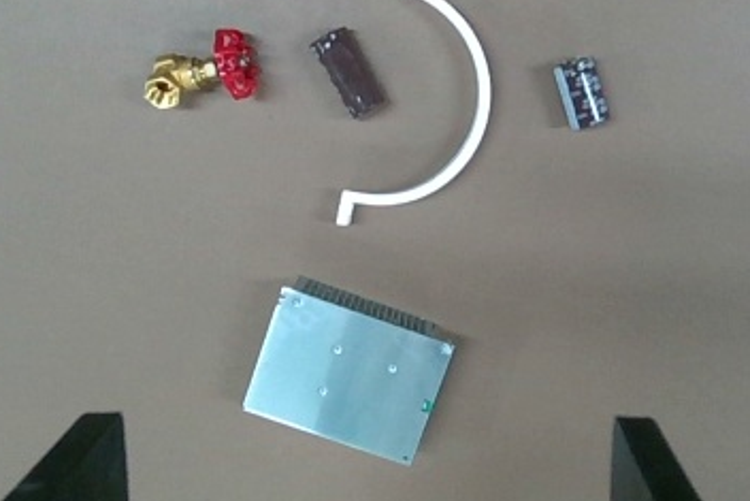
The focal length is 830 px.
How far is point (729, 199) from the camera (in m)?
0.61
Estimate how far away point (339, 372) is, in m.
0.59
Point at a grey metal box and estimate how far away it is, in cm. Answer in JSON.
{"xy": [350, 376], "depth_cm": 59.4}
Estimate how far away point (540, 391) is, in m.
0.63
